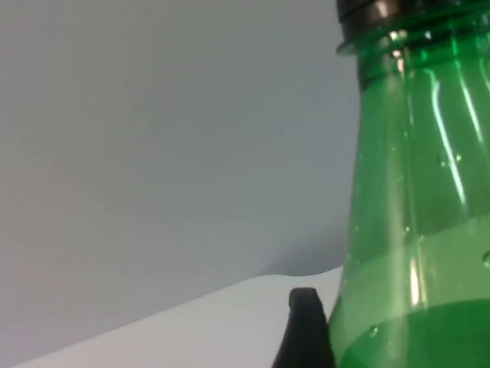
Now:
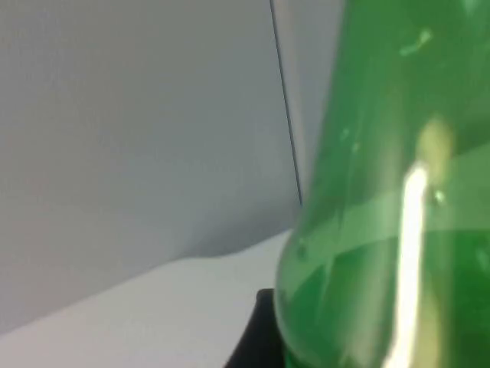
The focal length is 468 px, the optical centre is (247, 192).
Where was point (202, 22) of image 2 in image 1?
[304, 65]
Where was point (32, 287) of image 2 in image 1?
[140, 291]
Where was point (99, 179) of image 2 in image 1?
[203, 201]
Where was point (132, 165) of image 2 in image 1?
[231, 191]
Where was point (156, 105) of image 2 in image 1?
[257, 138]
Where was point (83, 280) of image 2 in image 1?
[181, 289]
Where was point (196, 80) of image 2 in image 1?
[294, 117]
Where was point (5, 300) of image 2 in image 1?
[118, 301]
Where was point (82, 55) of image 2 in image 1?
[199, 96]
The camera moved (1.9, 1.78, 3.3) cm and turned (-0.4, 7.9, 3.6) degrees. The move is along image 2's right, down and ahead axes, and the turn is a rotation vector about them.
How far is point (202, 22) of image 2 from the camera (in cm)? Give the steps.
Match in image 1: (304, 65)
Lens distortion: small
Without the rotation = (304, 65) rotated by (0.4, -7.9, -3.6) degrees = (231, 61)
Parallax in y = 61 - 22 = 39 px
Pixels from centre = 61 - 192 = -131 px
Depth = (focal length · move down - pixels from centre · move ahead) / parallax = (468 · 1.78 - (-131) · 3.3) / 39 = (833.04 - (-432.3)) / 39 = 1265.34 / 39 = 32.4 cm
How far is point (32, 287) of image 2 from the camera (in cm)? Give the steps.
Match in image 1: (140, 291)
Lens distortion: small
Without the rotation = (140, 291) rotated by (0.4, -7.9, -3.6) degrees = (76, 300)
Parallax in x = 76 - 32 = 44 px
Pixels from centre = 76 - 247 = -171 px
Depth = (focal length · move right - pixels from centre · move ahead) / parallax = (468 · 1.9 - (-171) · 3.3) / 44 = (889.2 - (-564.3)) / 44 = 1453.5 / 44 = 33.0 cm
